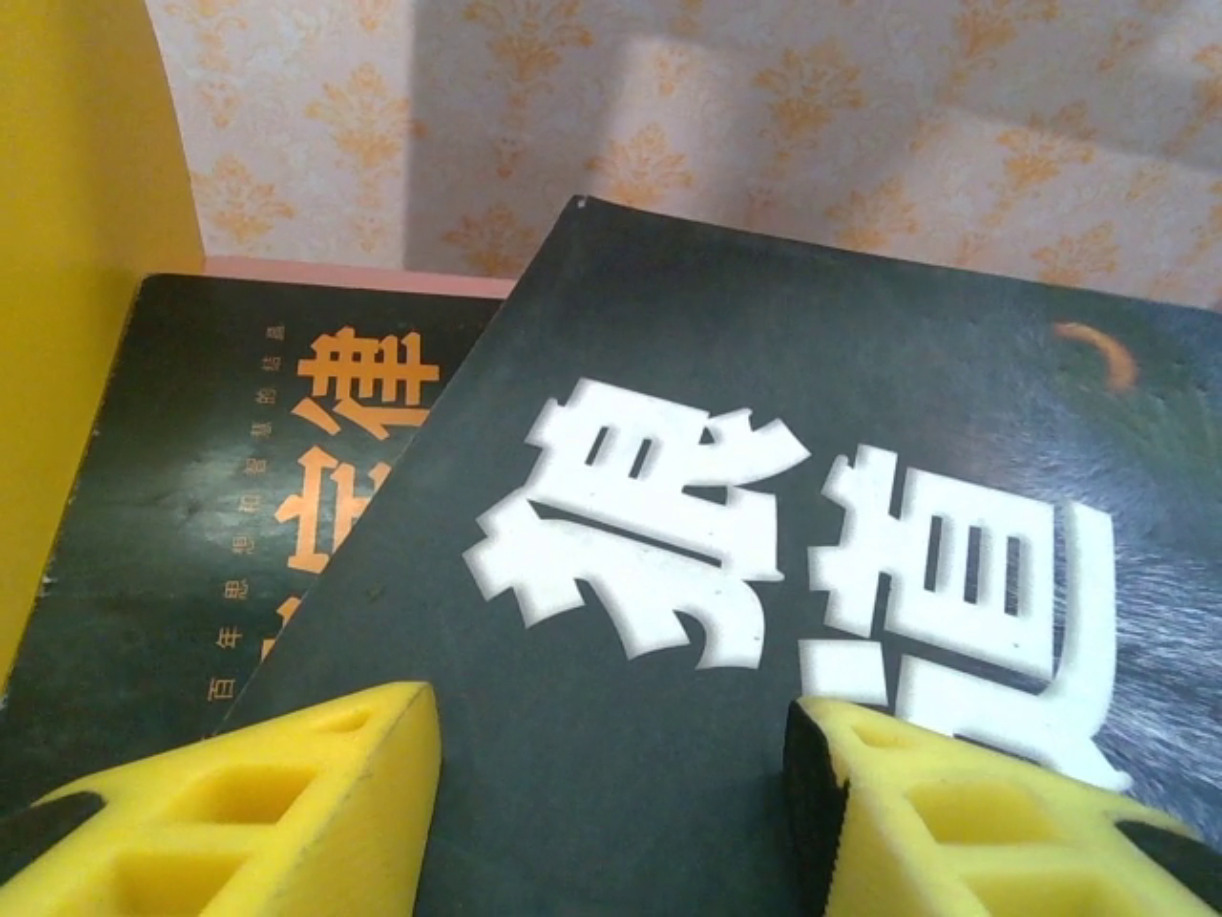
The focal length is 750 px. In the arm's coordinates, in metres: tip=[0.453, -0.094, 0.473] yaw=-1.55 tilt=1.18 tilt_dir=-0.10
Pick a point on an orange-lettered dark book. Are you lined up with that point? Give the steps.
Orange-lettered dark book: at (289, 480)
Where the gripper would land if lowered straight down: (598, 754)
Error right in the picture ≈ -0.053 m
Error up in the picture ≈ 0.049 m
Picture right, in the arm's axes = (cos(yaw), sin(yaw)) = (cos(-1.55), sin(-1.55)) = (0.021, -1.000)
Picture up, in the arm's axes = (-sin(yaw), cos(yaw)) = (1.000, 0.021)
Move = error right × picture right + error up × picture up = -0.053 × (0.021, -1.000) + 0.049 × (1.000, 0.021) = (0.048, 0.054) m
Goal = tip + move = (0.453, -0.094) + (0.048, 0.054) = (0.501, -0.040) m
Length of the move = √(0.048² + 0.054²) = 0.072 m
Lined up (within 0.02 m)? 0.072 ≥ 0.02, so no
